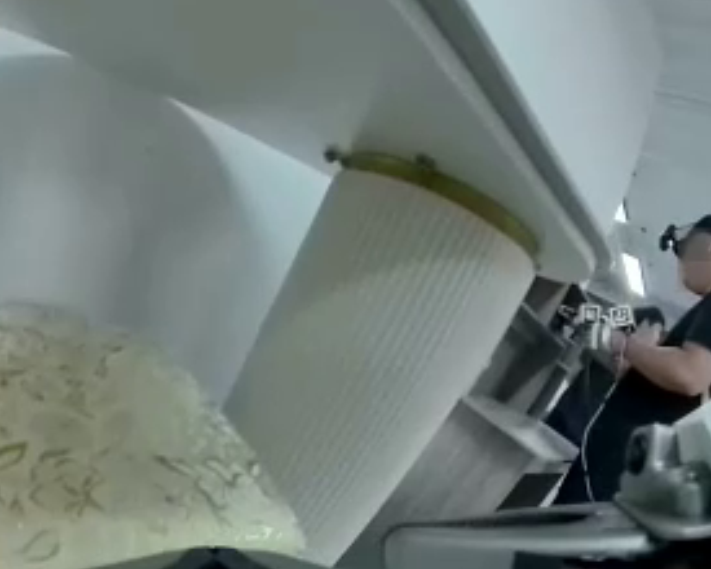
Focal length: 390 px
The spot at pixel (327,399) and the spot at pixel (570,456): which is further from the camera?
The spot at pixel (570,456).
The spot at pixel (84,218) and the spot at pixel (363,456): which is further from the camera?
The spot at pixel (84,218).
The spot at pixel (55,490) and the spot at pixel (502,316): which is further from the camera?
The spot at pixel (502,316).
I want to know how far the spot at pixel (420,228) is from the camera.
~42.3 centimeters.
